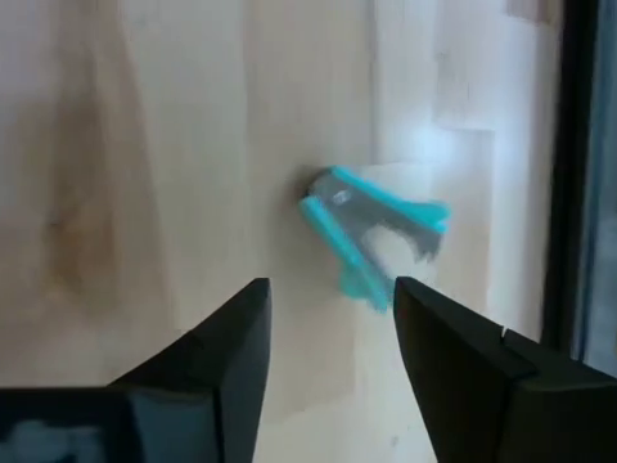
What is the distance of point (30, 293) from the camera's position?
0.111 meters

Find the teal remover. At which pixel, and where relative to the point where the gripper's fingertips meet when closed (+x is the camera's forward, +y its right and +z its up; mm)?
(373, 230), offset (41, 14, 18)

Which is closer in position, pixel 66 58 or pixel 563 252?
pixel 66 58

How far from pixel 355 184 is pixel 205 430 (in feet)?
0.356

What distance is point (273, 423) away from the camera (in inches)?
6.24

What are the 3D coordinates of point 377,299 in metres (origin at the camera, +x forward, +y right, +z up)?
(0.151, 0.025, -0.024)

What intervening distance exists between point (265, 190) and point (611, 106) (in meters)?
0.224

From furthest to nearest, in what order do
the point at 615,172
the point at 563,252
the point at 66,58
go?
the point at 615,172 → the point at 563,252 → the point at 66,58

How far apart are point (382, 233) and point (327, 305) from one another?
3.6 centimetres

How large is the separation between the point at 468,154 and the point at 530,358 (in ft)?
0.477

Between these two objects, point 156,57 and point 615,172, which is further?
point 615,172

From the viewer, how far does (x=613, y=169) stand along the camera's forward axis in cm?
26.1

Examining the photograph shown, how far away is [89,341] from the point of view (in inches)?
4.76

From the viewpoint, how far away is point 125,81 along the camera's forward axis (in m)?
0.117

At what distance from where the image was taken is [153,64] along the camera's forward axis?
120mm

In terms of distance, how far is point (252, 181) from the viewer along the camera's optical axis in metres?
0.141

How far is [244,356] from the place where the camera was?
0.243 feet

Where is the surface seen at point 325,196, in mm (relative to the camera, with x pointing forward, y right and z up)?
(146, 6, 12)
